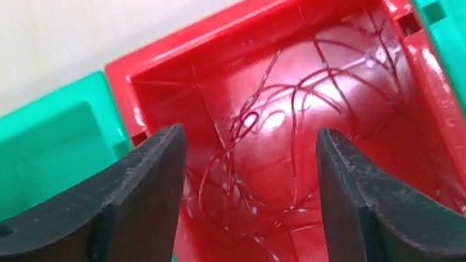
fingertip distance (the red box at (x=330, y=49)) (cm): 12.0
